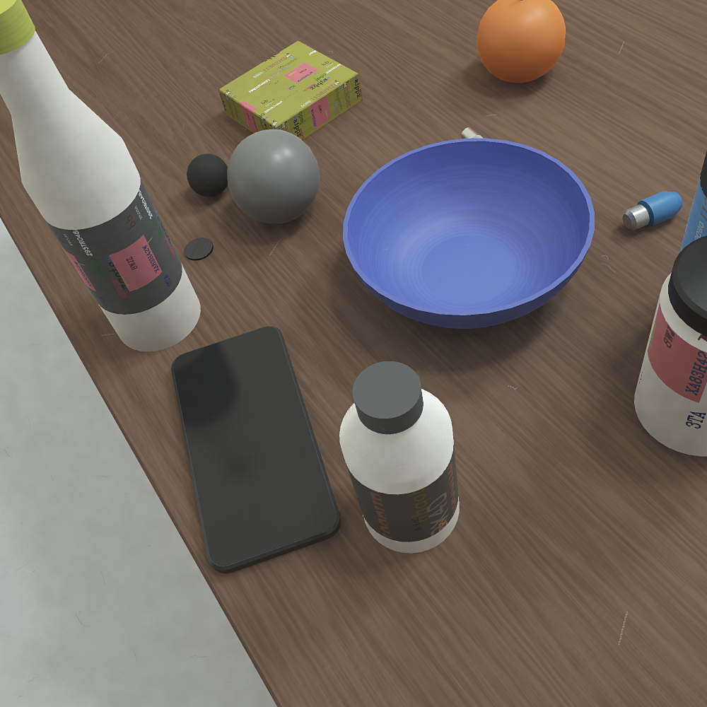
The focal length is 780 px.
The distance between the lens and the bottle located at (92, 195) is 42.0 cm.
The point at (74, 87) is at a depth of 73.7 cm.
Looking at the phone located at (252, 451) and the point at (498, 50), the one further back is the point at (498, 50).
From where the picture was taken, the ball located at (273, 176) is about 53.1 cm away.
